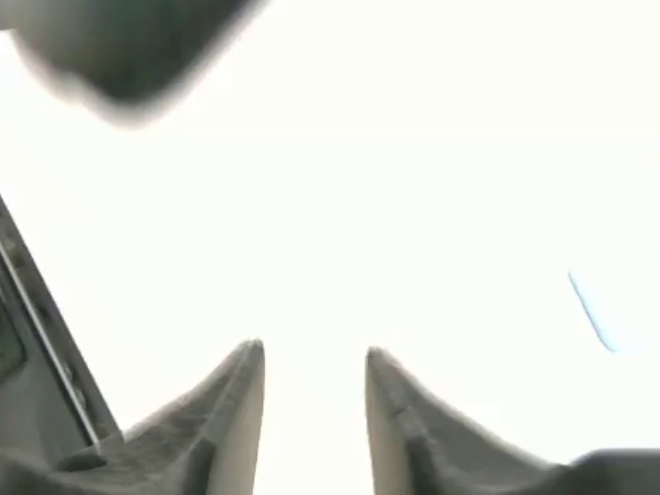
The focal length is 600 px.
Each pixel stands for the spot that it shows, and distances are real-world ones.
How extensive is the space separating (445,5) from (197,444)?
509 mm

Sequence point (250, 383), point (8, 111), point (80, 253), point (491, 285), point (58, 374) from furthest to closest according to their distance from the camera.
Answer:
point (8, 111) > point (80, 253) > point (58, 374) > point (491, 285) > point (250, 383)

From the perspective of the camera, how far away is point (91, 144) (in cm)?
52.3

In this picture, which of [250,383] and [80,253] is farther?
[80,253]

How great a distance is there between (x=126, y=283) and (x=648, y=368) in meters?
0.371

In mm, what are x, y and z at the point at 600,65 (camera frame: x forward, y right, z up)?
(467, 209, 140)

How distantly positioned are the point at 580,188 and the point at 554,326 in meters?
0.105

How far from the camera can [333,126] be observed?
1.594 feet

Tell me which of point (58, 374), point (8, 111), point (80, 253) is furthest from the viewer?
point (8, 111)

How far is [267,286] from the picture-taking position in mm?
436

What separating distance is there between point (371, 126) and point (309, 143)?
0.051 m

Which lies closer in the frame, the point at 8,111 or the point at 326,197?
the point at 326,197

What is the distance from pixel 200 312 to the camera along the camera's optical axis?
43.7 cm

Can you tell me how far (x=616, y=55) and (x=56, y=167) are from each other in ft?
1.541

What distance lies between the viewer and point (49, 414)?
0.423 metres

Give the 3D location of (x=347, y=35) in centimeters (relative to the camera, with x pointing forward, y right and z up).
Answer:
(52.3, 1.5, 18.2)

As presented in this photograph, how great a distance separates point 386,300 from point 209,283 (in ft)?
0.438

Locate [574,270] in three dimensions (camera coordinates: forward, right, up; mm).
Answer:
(402, 165, -16)

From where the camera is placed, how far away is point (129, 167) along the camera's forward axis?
505 millimetres

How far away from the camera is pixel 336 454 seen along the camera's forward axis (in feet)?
1.239

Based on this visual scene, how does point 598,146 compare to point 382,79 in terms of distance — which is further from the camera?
point 382,79

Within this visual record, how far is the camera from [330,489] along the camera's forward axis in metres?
0.369

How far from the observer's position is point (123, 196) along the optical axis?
0.494 meters
